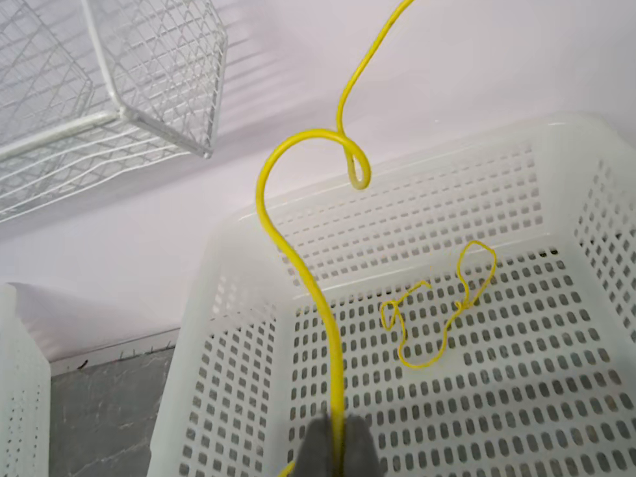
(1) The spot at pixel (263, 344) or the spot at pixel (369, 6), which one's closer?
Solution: the spot at pixel (369, 6)
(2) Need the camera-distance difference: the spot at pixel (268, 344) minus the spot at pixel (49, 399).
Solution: -3.5 in
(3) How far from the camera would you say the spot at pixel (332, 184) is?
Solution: 15.7 in
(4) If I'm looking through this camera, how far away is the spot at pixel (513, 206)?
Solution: 15.2 in
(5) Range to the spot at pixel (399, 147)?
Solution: 14.8 in
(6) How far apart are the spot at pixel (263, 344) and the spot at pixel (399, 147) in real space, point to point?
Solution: 8.2 in
